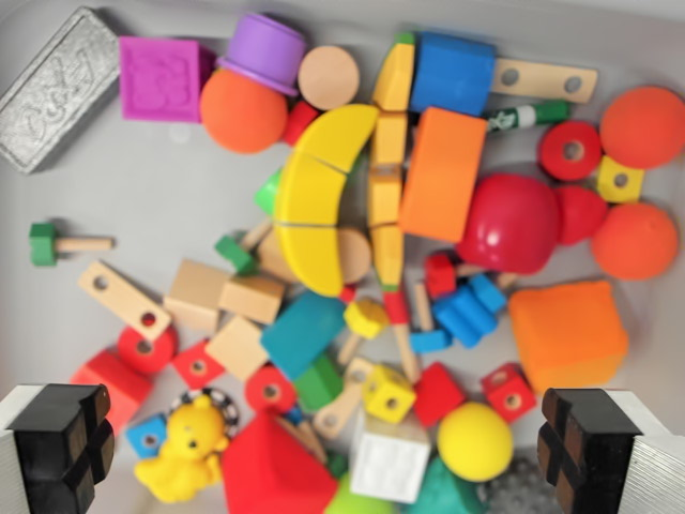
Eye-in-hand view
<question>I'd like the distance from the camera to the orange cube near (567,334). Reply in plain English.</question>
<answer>About 44.5 cm from the camera.</answer>
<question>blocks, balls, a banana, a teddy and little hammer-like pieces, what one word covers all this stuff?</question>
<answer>toys</answer>
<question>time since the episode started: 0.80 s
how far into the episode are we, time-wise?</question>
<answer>0.80 s</answer>
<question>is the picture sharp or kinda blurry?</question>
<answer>it's fairly blurry, with soft edges on most of the objects.</answer>
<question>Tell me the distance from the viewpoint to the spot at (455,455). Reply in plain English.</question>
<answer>Close to 45.1 cm.</answer>
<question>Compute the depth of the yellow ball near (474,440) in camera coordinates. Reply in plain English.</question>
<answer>44.7 cm, roughly.</answer>
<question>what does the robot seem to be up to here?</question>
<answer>picking toys from a bin</answer>
